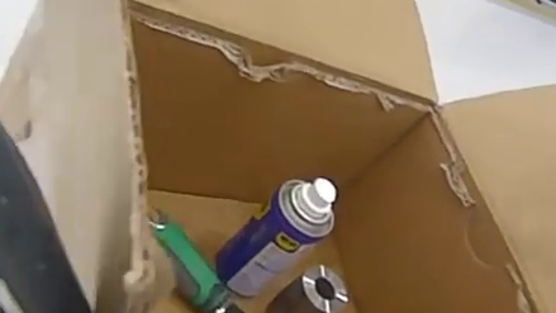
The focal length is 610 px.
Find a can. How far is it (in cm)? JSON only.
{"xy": [295, 217], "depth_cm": 39.5}
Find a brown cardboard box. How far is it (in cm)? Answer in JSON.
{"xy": [251, 50], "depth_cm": 38.2}
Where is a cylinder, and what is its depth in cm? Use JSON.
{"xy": [318, 295], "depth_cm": 43.3}
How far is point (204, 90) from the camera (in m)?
0.393
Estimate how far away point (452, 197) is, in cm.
46.1
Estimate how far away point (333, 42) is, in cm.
42.9
